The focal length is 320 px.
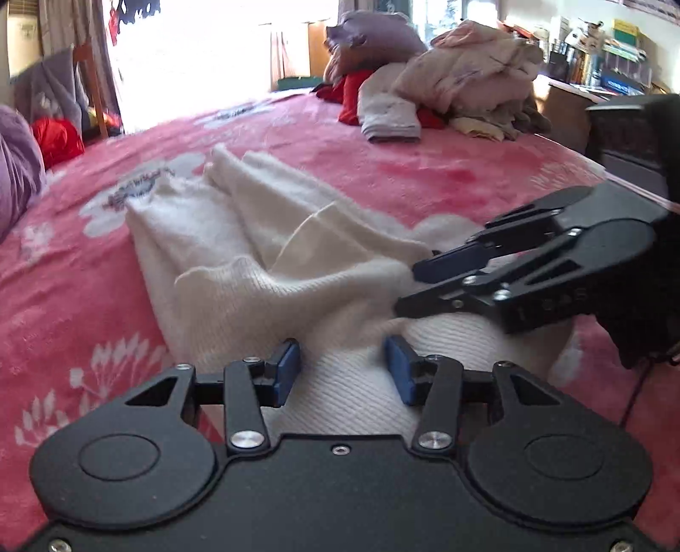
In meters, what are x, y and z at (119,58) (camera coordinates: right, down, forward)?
(-2.165, -2.100, 1.943)

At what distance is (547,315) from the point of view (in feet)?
0.348

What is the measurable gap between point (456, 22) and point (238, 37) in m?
2.281

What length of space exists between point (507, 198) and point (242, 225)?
275 mm

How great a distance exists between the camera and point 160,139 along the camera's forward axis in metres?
0.572

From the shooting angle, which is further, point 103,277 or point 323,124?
point 323,124

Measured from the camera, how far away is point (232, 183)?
25.9 centimetres

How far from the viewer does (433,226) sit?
268 mm

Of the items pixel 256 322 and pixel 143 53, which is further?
pixel 143 53

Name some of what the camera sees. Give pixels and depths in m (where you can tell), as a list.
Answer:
- white knit garment [238, 263]
- bed [383, 170]: 0.353 m

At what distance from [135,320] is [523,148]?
0.594 meters

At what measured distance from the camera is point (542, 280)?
0.113 m

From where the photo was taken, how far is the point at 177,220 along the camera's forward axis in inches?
9.07

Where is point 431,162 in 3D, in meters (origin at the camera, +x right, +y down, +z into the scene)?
(0.113, -0.142, 0.373)

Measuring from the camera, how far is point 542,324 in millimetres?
108

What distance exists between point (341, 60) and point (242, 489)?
72.6 centimetres

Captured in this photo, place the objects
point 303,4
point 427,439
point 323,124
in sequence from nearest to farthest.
1. point 427,439
2. point 323,124
3. point 303,4

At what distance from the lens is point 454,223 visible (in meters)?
0.271
